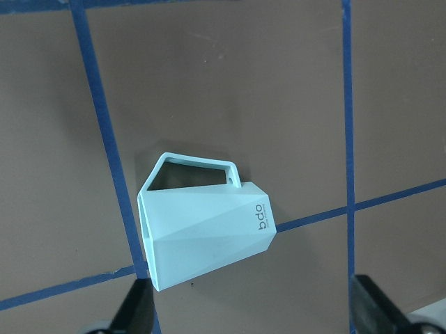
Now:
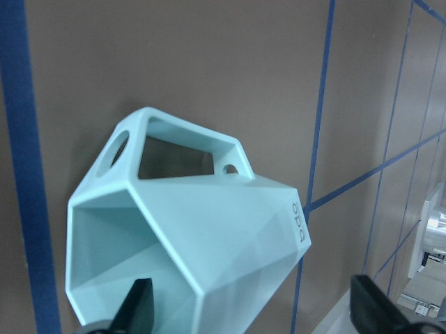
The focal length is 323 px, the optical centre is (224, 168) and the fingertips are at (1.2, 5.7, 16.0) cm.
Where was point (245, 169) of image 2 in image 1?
[235, 181]
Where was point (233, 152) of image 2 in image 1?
[230, 170]
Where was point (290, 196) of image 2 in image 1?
[255, 200]
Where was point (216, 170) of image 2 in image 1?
[227, 181]
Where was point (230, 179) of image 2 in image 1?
[221, 187]
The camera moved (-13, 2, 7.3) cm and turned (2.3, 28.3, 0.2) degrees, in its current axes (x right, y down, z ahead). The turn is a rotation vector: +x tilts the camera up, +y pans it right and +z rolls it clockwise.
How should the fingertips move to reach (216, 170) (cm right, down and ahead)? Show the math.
In image 1: (227, 181)
Lens distortion: small
Without the rotation = (227, 181) rotated by (-2.3, -28.3, -0.2) degrees = (54, 197)
Parallax in x = 54 - 216 = -162 px
Pixels from centre = 54 - 224 = -170 px
Depth = (focal length * move right - pixels from centre * move ahead) / parallax = (323 * (-13) - (-170) * 7.3) / (-162) = (-4199 - (-1241)) / (-162) = -2958 / (-162) = 18.3 cm
Right of the camera = (x - centre x) * depth / focal length = (216 - 224) * 18.3 / 323 = -0.5 cm
Down from the camera = (y - centre y) * depth / focal length = (170 - 168) * 18.3 / 323 = 0.1 cm
Offset = (right, down, depth) - fingertips = (-0.5, 0.1, 18.3) - (1.2, 5.7, 16.0) = (-1.7, -5.6, 2.3) cm
Between the fingers? no
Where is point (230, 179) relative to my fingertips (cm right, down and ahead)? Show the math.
In image 1: (221, 187)
Lens distortion: small
Without the rotation = (221, 187) rotated by (-2.3, -28.3, -0.2) degrees = (46, 204)
Parallax in x = 46 - 230 = -184 px
Pixels from centre = 46 - 224 = -178 px
Depth = (focal length * move right - pixels from centre * move ahead) / parallax = (323 * (-13) - (-178) * 7.3) / (-184) = (-4199 - (-1299.4)) / (-184) = -2899.6 / (-184) = 15.8 cm
Right of the camera = (x - centre x) * depth / focal length = (230 - 224) * 15.8 / 323 = 0.3 cm
Down from the camera = (y - centre y) * depth / focal length = (179 - 168) * 15.8 / 323 = 0.5 cm
Offset = (right, down, depth) - fingertips = (0.3, 0.5, 15.8) - (1.2, 5.7, 16.0) = (-0.9, -5.2, -0.2) cm
Between the fingers? no
